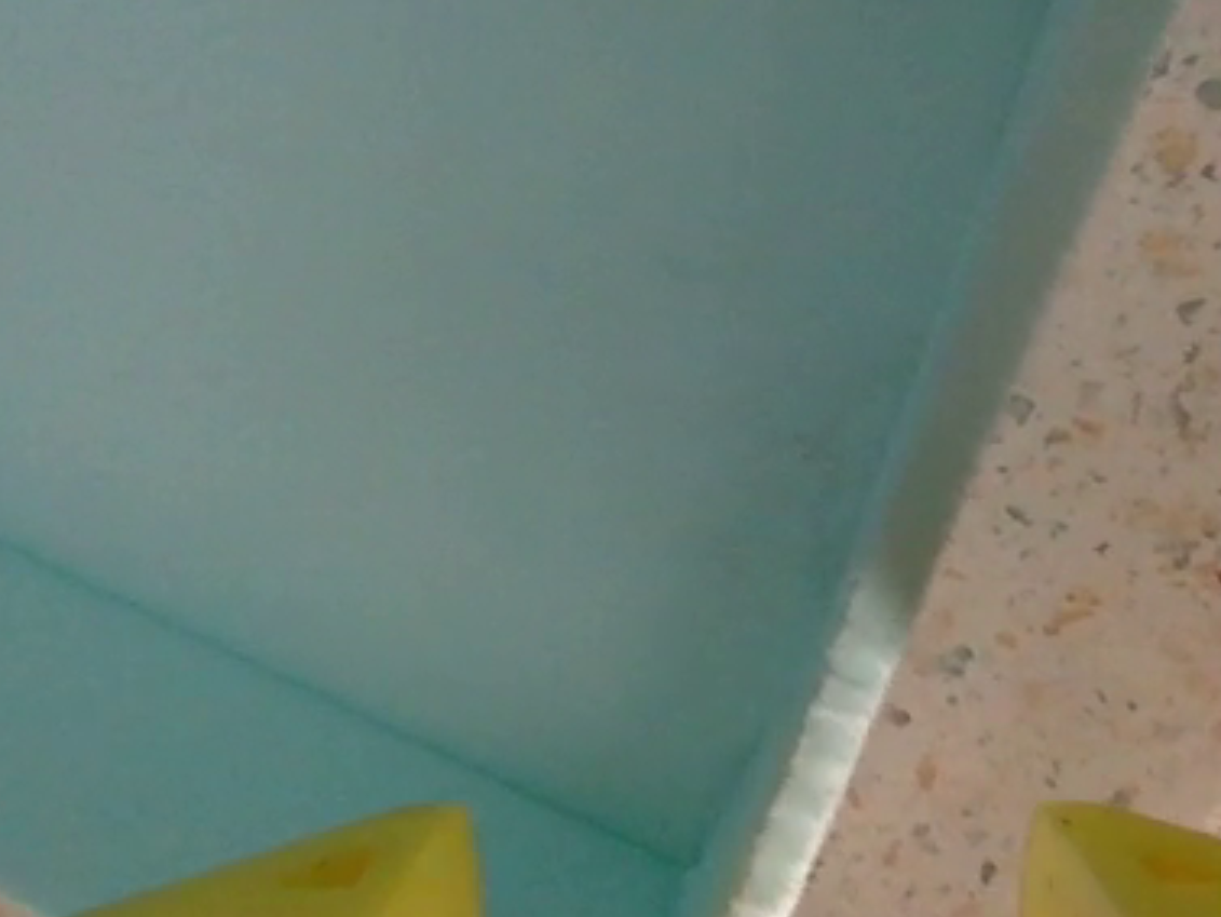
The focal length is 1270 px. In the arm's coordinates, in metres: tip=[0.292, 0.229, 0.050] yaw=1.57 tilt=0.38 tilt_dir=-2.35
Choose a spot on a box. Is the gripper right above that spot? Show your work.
Box: at (335, 192)
Where the gripper would land: (749, 869)
Offset right in the image: about -0.055 m
Offset up in the image: about 0.048 m
Image right, in the arm's axes = (cos(yaw), sin(yaw)) = (cos(1.57), sin(1.57)) = (0.001, 1.000)
Image up, in the arm's axes = (-sin(yaw), cos(yaw)) = (-1.000, 0.001)
Move = offset right * image right + offset up * image up = -0.055 * (0.001, 1.000) + 0.048 * (-1.000, 0.001) = (-0.048, -0.055) m
Target = tip + move = (0.292, 0.229) + (-0.048, -0.055) = (0.244, 0.174) m
Distance to move = sqrt((-0.048)^2 + (-0.055)^2) = 0.073 m
Lined up (within 0.02 m)? 0.073 >= 0.02, so no
